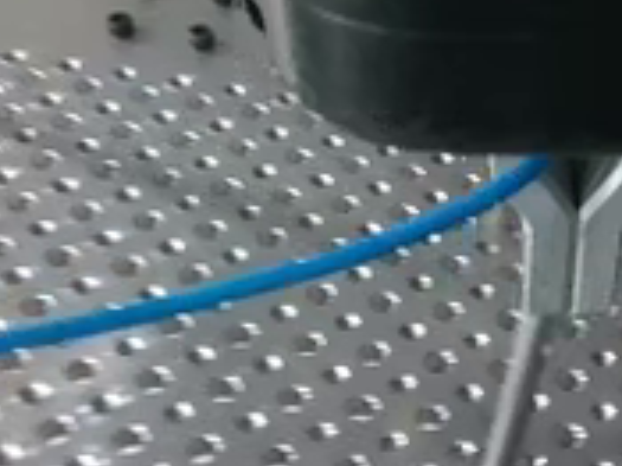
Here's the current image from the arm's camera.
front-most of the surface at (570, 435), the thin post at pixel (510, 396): thin post at pixel (510, 396)
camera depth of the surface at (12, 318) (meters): 0.335
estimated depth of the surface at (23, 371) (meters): 0.322
